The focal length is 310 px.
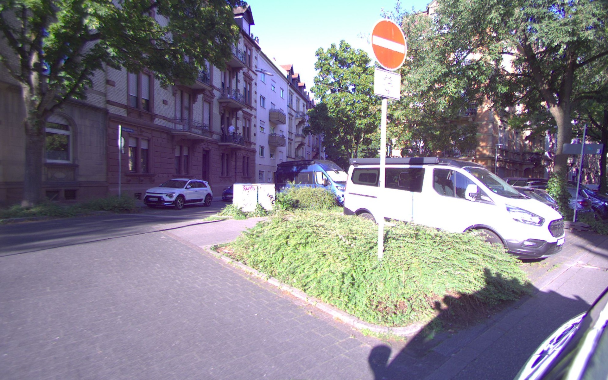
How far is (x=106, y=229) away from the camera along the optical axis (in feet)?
26.1

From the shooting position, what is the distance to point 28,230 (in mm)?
7527

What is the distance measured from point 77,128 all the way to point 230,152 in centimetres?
1548

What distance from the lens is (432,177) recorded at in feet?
23.0

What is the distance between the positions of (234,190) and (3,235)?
6299 millimetres

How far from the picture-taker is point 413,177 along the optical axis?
7254 millimetres

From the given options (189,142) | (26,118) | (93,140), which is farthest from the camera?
(189,142)

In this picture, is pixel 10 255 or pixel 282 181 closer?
pixel 10 255

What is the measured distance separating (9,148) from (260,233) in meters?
12.4

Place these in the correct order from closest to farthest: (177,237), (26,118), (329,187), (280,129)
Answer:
(177,237), (26,118), (329,187), (280,129)

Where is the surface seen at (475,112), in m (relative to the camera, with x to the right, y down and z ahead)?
(14.32, -5.76, 25.65)

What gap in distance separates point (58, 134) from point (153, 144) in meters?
4.76

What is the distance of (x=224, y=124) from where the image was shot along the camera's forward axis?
2883 centimetres

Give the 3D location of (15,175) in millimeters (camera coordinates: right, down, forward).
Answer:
(-11277, -418, 12466)

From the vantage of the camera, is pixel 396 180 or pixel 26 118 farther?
pixel 26 118

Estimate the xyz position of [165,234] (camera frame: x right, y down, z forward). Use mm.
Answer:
(-3287, 1125, 7683)

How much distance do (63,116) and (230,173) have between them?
52.9ft

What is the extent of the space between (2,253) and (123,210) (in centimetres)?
734

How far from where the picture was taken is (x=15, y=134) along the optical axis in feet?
40.9

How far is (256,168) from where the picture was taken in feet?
117

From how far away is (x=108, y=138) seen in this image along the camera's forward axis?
16.5 m

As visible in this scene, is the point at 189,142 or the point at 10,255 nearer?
the point at 10,255

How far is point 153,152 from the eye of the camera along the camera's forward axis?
19744mm
